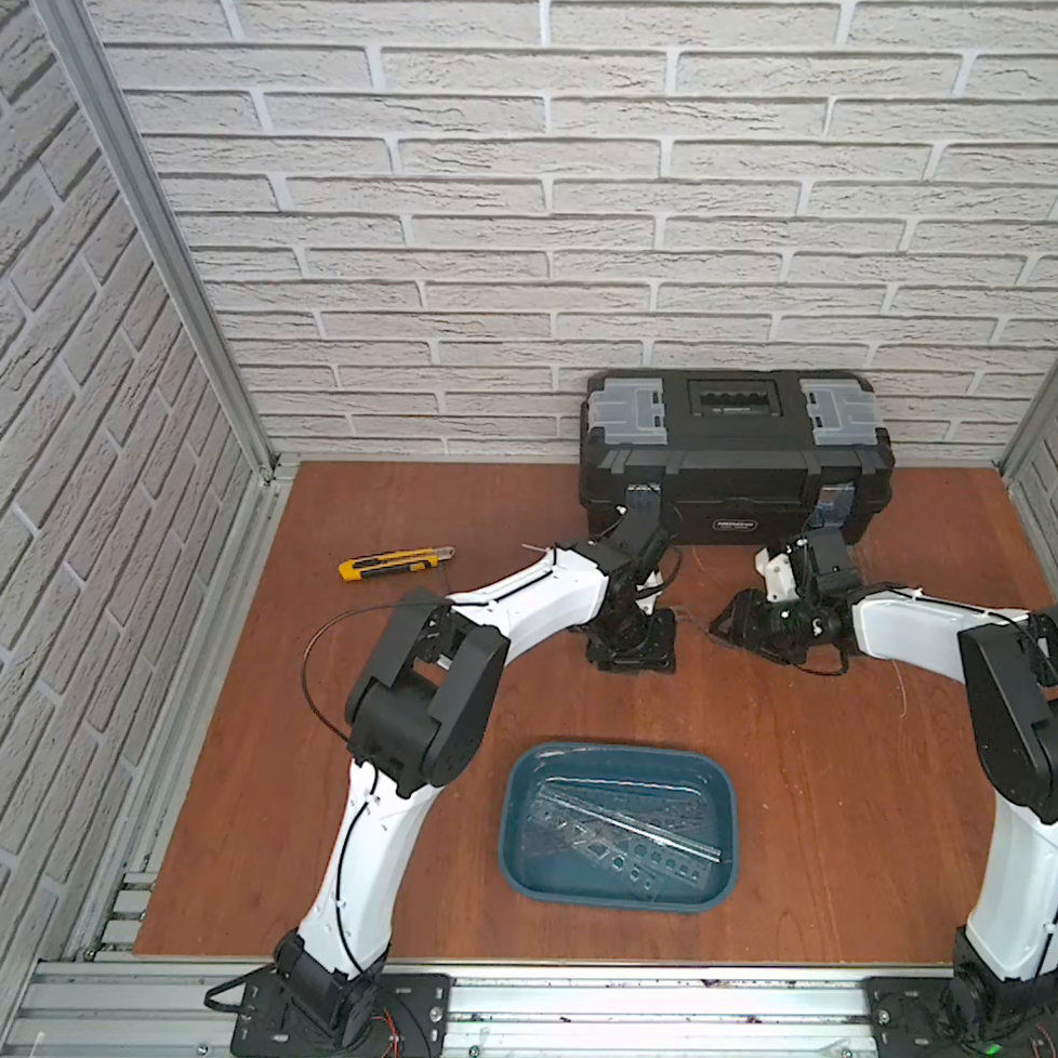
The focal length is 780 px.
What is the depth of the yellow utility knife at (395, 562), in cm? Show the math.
Real size ≈ 16.2 cm
Edge pixels: (336, 570), (454, 553)
Apparent size = √((454 − 336)² + (570 − 553)²) = 119 px
Depth = focal length × real size / apparent size = 780 × 16.2 / 119 = 106.2 cm
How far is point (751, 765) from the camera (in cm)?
92.5
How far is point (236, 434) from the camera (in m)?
1.187
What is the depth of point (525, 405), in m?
1.188
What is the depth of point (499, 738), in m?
0.943
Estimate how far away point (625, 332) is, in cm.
109.2
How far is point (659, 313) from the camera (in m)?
1.071
